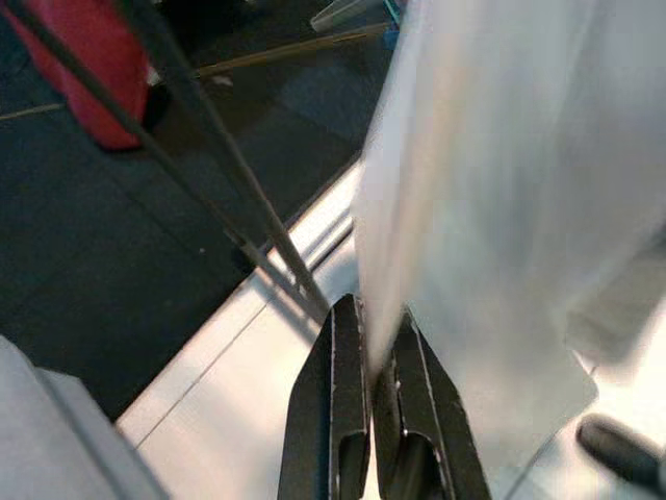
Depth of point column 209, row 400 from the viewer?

851 mm

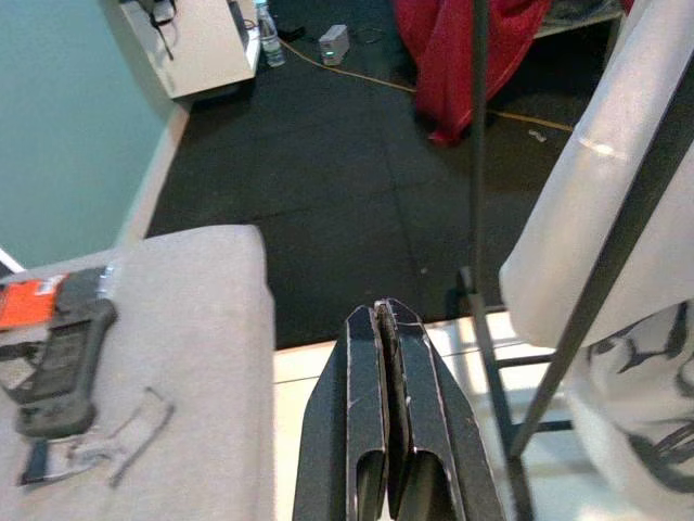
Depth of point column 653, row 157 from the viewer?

238 mm

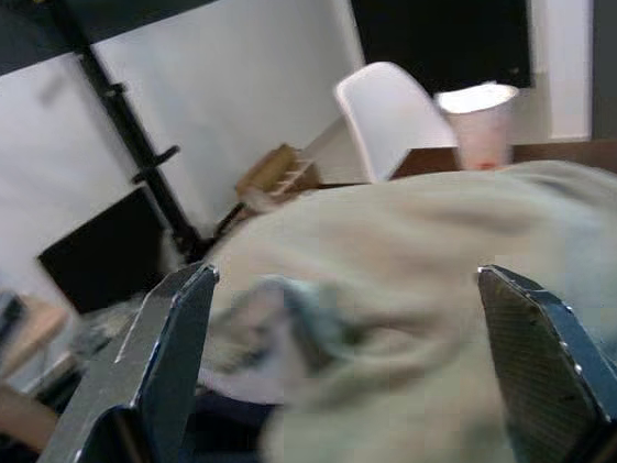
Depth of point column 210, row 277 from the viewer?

102 mm

